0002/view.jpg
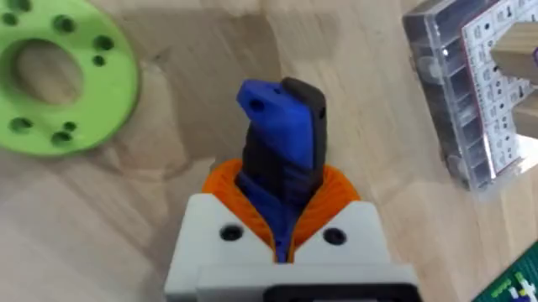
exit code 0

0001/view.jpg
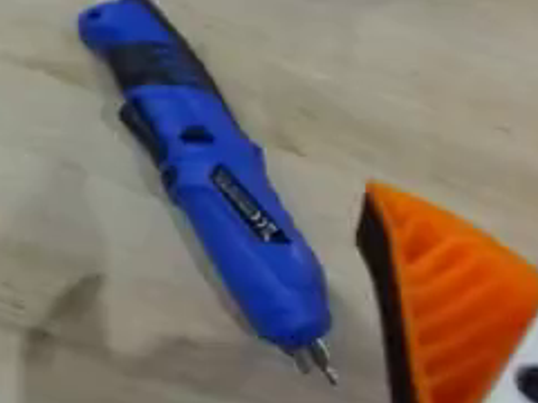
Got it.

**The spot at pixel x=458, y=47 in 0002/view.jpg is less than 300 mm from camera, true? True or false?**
true

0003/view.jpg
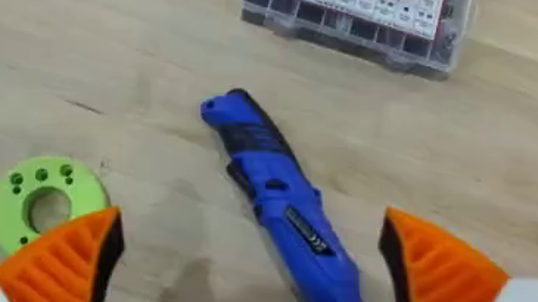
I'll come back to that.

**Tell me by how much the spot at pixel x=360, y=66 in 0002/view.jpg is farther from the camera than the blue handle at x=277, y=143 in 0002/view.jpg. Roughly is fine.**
about 78 mm

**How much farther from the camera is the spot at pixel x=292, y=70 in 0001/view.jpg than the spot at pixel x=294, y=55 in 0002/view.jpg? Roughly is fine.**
253 mm

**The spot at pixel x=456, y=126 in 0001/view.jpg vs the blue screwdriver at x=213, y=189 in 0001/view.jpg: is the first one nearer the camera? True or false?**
false

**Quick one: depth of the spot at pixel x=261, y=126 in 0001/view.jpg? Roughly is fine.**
about 460 mm

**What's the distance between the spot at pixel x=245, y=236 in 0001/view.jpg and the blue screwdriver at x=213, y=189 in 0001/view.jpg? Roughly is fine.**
about 27 mm

